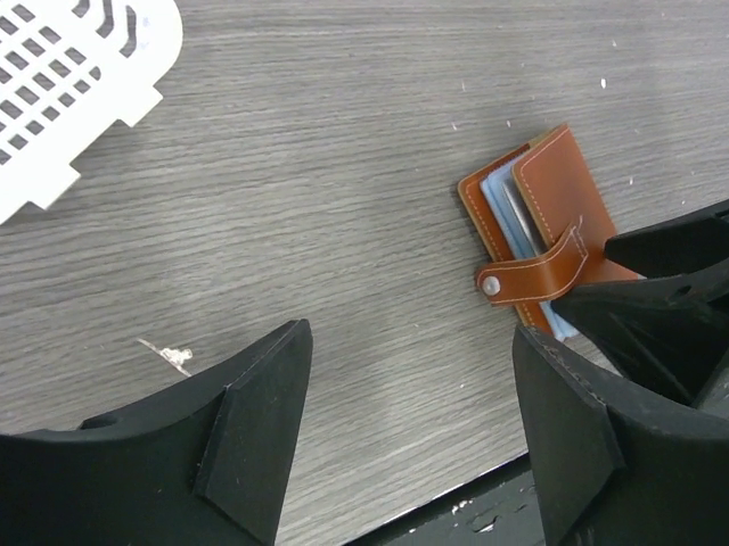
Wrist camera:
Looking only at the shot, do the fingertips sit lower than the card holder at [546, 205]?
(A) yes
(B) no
A

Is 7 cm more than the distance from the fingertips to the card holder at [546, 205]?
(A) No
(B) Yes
A

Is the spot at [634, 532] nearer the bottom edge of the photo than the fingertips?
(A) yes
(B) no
A

